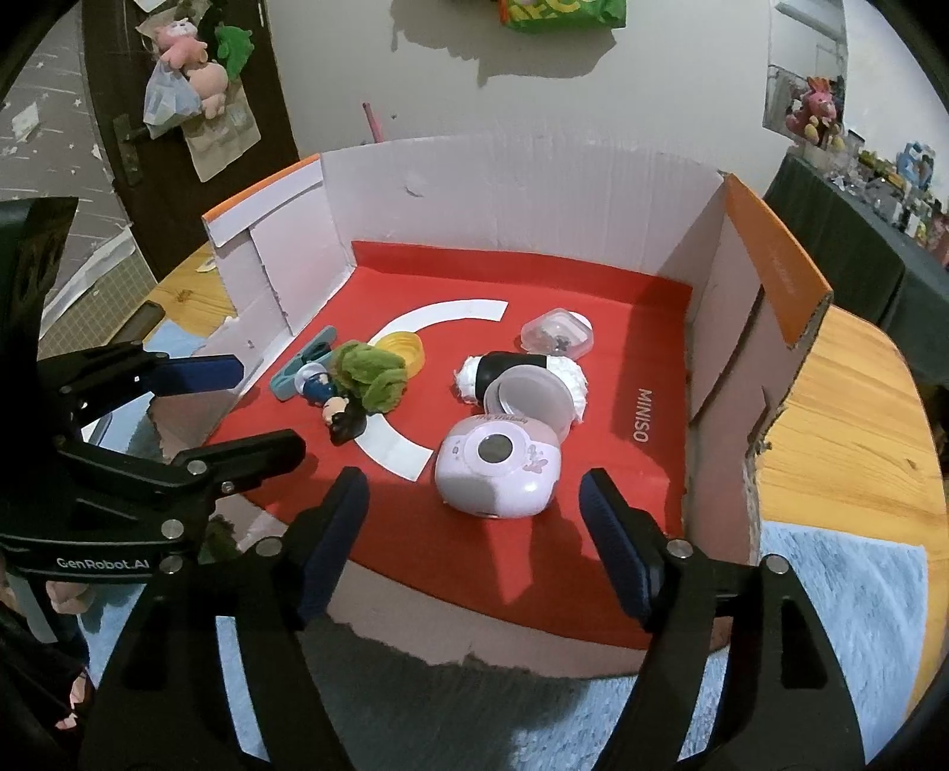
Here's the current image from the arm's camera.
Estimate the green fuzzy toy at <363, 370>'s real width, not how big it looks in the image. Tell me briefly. The green fuzzy toy at <363, 370> has a width of 3 cm.
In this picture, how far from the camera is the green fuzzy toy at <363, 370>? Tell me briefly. The green fuzzy toy at <363, 370> lies at roughly 17 cm from the camera.
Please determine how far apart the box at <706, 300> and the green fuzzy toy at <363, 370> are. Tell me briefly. Straight-line distance, the box at <706, 300> to the green fuzzy toy at <363, 370>: 19 cm.
